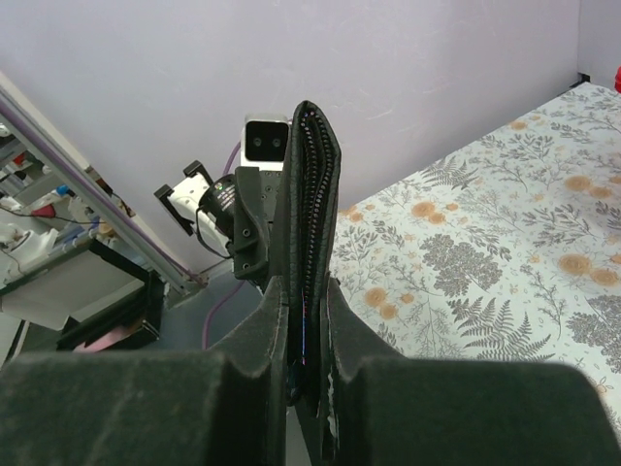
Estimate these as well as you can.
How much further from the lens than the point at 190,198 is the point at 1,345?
174.6 centimetres
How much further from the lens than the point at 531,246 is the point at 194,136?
11.0 centimetres
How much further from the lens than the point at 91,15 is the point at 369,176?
30.4 centimetres
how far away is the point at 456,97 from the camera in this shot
82.5 centimetres
